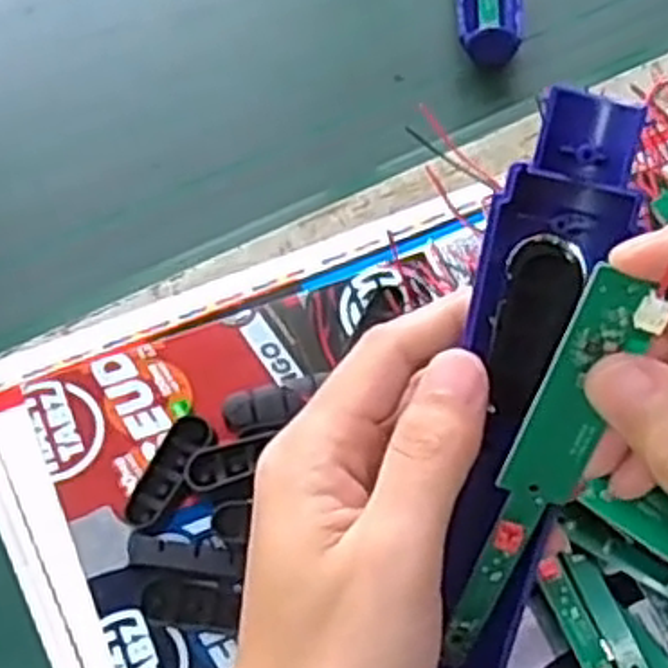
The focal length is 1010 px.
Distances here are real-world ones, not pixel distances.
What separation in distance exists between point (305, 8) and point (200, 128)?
0.08m

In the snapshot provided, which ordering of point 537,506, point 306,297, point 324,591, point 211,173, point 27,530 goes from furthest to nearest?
point 211,173
point 306,297
point 27,530
point 537,506
point 324,591

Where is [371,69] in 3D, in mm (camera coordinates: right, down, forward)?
(20, -134, 517)

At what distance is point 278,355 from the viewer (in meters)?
0.41

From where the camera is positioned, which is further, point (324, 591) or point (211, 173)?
point (211, 173)

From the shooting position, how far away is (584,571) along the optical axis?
35.8 centimetres

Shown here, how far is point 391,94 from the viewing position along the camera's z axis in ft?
1.69

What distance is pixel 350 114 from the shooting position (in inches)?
20.49

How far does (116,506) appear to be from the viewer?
38.2 centimetres

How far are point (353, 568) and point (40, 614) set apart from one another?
0.18 m

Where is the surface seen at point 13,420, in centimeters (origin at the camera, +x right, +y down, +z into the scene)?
(-12.2, 3.3, 39.5)

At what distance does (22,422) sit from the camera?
39.5 cm

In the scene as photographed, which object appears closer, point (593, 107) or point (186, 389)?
point (593, 107)

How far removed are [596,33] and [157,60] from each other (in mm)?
233

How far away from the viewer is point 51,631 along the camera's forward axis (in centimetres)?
37.1

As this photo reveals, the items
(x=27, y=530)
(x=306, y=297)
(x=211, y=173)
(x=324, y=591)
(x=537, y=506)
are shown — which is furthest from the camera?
(x=211, y=173)

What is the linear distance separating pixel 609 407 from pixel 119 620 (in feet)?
0.70

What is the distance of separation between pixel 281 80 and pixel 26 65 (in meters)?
0.13

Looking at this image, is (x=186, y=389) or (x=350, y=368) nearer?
(x=350, y=368)

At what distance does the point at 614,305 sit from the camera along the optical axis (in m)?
0.23

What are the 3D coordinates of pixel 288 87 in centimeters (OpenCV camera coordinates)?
(-2.2, -12.6, 52.4)

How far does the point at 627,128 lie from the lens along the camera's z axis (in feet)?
0.82

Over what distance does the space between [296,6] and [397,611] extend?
37.4 centimetres
